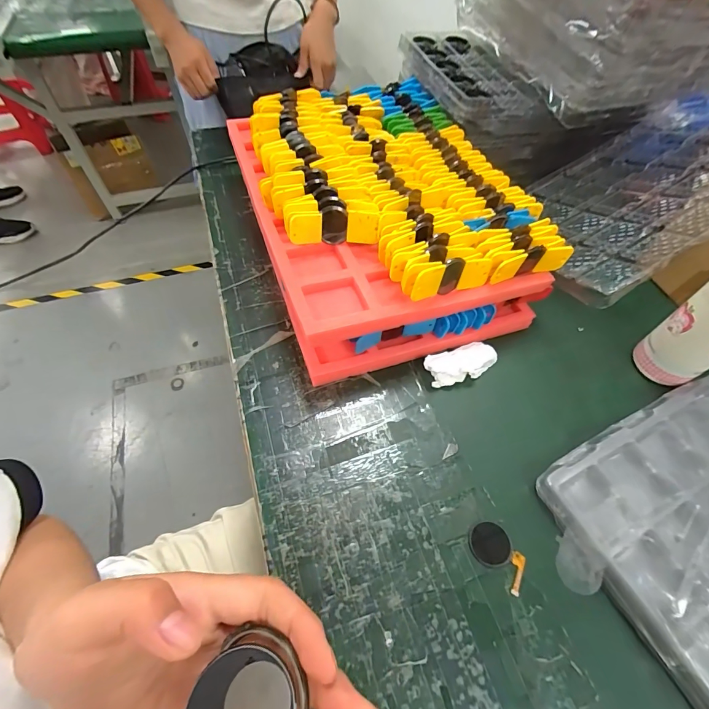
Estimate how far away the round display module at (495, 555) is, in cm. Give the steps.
Edges: (472, 527), (522, 578)
Actual size ≈ 7.2 cm
Size in pixels = √((522 − 472)² + (578 − 527)²) = 71 px
Focal length ≈ 360 px
Depth = focal length × actual size ÷ size in pixels = 360 × 7.2 ÷ 71 = 36.5 cm
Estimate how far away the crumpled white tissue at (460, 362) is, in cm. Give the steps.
Edges: (426, 370), (495, 351)
Actual size ≈ 9.4 cm
Size in pixels = √((495 − 426)² + (370 − 351)²) = 72 px
Depth = focal length × actual size ÷ size in pixels = 360 × 9.4 ÷ 72 = 47.0 cm
